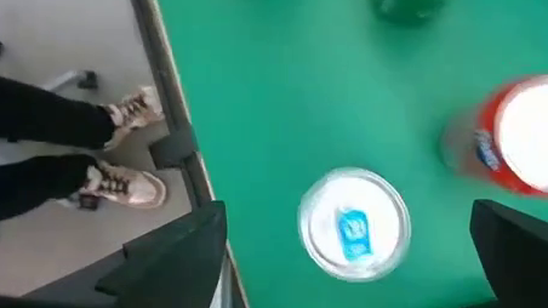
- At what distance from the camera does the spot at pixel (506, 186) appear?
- 203 millimeters
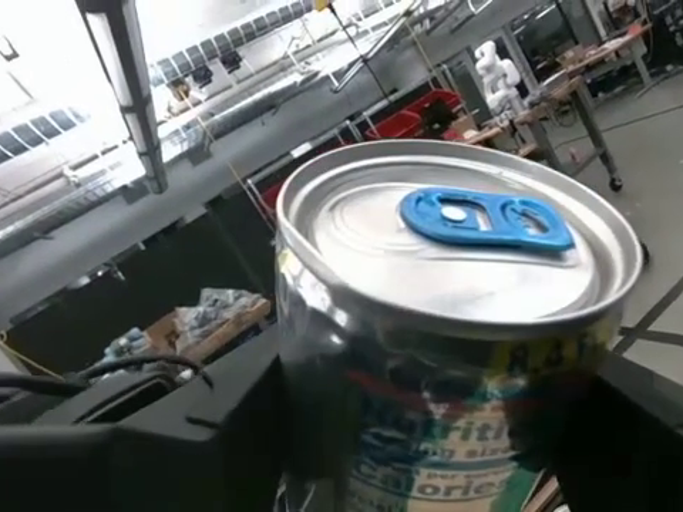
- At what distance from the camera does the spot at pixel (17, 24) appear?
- 2688 millimeters
